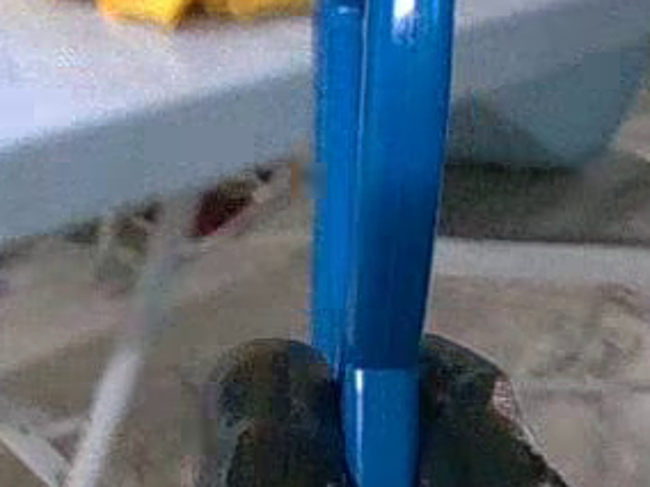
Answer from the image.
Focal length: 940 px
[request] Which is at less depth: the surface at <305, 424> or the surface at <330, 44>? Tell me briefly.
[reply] The surface at <305, 424>, by the look of it.
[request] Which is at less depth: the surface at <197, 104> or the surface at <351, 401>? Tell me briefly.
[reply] The surface at <351, 401>, by the look of it.
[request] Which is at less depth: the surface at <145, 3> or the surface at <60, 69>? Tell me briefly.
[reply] The surface at <60, 69>, by the look of it.
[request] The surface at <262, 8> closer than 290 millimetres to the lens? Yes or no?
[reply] No.
